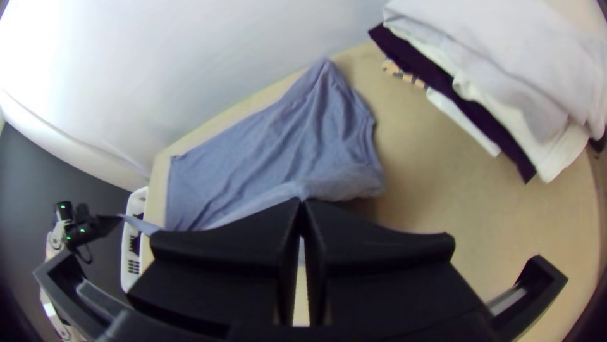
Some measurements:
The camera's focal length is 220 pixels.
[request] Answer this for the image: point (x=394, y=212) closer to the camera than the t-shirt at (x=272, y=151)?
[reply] Yes
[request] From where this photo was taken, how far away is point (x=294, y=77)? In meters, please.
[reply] 0.457
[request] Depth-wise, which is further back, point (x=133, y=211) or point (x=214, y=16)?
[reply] point (x=133, y=211)
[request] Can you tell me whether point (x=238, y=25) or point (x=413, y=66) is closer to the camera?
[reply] point (x=413, y=66)
